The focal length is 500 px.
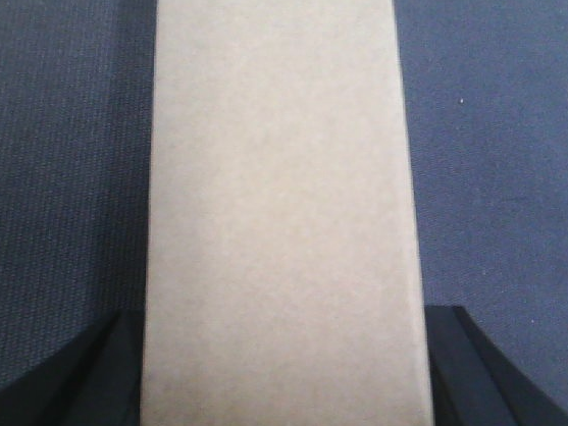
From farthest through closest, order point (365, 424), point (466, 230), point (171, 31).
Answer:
point (466, 230) > point (171, 31) > point (365, 424)

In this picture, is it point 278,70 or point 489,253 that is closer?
point 278,70

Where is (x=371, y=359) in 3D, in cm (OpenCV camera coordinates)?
(1.4, 2.3, 8.1)

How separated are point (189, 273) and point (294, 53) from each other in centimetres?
4.6

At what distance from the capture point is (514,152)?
0.27 metres

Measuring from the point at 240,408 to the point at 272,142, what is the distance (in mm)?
45

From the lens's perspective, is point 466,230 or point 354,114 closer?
point 354,114

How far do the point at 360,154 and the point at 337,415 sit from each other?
0.142 ft

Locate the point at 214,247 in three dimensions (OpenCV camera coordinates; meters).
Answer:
(-0.012, 0.006, 0.086)

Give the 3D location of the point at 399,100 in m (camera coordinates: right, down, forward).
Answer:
(0.022, -0.021, 0.094)

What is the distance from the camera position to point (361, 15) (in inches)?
3.90

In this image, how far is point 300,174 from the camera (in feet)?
0.29

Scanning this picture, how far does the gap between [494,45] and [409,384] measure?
0.26 m

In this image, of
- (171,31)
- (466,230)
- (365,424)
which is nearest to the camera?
(365,424)

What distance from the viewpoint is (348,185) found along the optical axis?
0.289 ft

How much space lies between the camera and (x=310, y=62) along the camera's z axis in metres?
0.10

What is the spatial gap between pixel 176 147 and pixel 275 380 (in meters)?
0.04

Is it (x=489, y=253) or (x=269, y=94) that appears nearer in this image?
(x=269, y=94)

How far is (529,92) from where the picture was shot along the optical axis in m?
0.28

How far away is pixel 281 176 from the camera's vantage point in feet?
0.29

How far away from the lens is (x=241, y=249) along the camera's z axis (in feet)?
0.28

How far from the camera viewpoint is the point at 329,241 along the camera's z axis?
8.5 centimetres
